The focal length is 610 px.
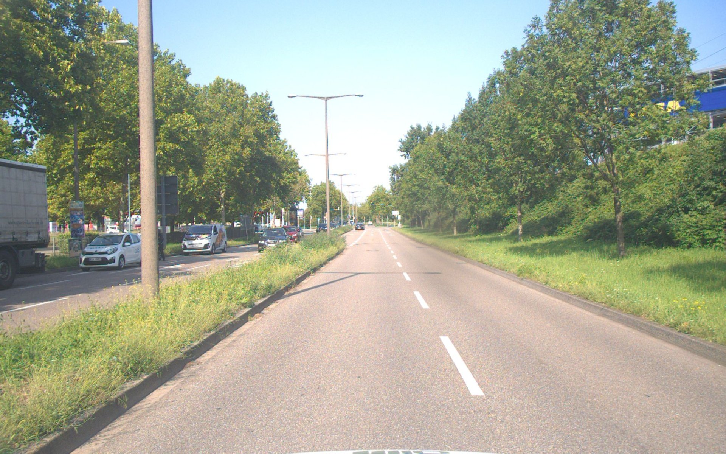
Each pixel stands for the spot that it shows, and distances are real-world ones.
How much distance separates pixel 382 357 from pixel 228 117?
172 feet

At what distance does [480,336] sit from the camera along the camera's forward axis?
864 centimetres

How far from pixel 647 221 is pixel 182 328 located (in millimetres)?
21871

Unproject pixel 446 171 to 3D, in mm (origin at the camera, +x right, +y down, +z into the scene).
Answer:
(6196, -3944, 48536)

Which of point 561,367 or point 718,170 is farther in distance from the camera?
point 718,170

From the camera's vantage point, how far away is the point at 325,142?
42.5m

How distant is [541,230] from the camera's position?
131ft

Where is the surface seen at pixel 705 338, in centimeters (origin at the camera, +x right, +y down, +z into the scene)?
(425, 138, 770)

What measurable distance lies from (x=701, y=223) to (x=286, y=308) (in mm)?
15798

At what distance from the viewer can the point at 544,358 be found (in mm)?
7120

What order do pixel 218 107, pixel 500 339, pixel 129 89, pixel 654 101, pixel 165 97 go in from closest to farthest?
pixel 500 339 < pixel 654 101 < pixel 129 89 < pixel 165 97 < pixel 218 107

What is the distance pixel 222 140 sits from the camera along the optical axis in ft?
186

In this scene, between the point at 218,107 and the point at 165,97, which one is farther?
the point at 218,107

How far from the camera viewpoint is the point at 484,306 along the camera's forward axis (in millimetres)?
11808

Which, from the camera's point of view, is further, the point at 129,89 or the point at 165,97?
the point at 165,97

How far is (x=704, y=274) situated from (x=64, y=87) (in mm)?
19645

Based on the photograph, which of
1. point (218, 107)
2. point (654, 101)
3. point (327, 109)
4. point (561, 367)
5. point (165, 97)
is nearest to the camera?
point (561, 367)

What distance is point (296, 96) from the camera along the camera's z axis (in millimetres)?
42527

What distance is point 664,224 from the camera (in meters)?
22.5

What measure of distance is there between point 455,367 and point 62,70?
18.6 metres

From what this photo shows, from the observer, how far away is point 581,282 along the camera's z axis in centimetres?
1330

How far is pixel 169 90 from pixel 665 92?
26.1 metres

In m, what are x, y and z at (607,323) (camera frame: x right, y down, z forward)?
(3.87, 1.55, 9.91)
